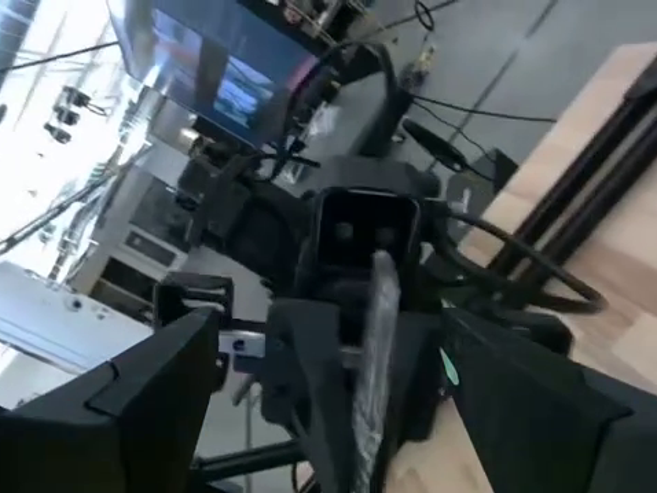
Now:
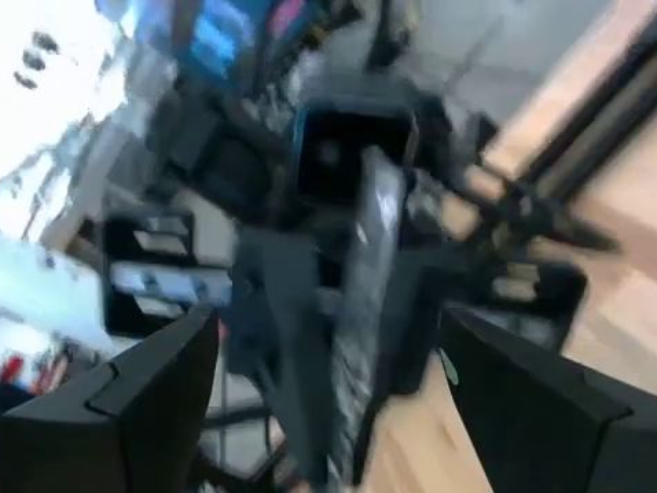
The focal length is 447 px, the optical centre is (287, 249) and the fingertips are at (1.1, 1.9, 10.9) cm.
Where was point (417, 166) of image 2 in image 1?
[422, 241]
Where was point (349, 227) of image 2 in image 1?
[366, 292]
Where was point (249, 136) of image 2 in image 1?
[276, 207]
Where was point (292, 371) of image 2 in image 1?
[319, 416]
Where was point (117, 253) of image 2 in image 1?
[167, 317]
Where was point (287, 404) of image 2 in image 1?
[316, 442]
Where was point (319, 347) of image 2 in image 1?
[342, 398]
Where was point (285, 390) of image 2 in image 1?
[313, 433]
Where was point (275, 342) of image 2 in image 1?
[305, 392]
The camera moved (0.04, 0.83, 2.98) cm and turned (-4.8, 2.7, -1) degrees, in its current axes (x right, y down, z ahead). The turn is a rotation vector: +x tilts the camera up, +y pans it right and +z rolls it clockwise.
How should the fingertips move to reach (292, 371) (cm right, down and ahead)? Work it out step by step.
In image 1: (319, 416)
Lens distortion: small
With the camera's turn undone = (319, 416) rotated by (4.8, -2.7, 1) degrees = (295, 375)
Shift in y = 375 − 371 = 4 px, too small to triangulate
Depth ≈ 11.7 cm
Right of the camera = (x − centre x) × depth / focal length = (292 − 287) × 11.7 / 447 = 0.1 cm
Down from the camera = (y − centre y) × depth / focal length = (371 − 249) × 11.7 / 447 = 3.2 cm
Offset = (right, down, depth) − fingertips = (0.1, 3.2, 11.7) − (1.1, 1.9, 10.9) = (-1.0, 1.3, 0.8) cm
Between the fingers? maybe
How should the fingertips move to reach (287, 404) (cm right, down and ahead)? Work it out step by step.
In image 1: (316, 442)
Lens distortion: small
With the camera's turn undone = (316, 442) rotated by (4.8, -2.7, 1) degrees = (291, 399)
Shift in y = 399 − 404 = -5 px, too small to triangulate
Depth ≈ 11.5 cm
Right of the camera = (x − centre x) × depth / focal length = (287 − 287) × 11.5 / 447 = 0.0 cm
Down from the camera = (y − centre y) × depth / focal length = (404 − 249) × 11.5 / 447 = 4.0 cm
Offset = (right, down, depth) − fingertips = (0.0, 4.0, 11.5) − (1.1, 1.9, 10.9) = (-1.1, 2.1, 0.6) cm
Between the fingers? no
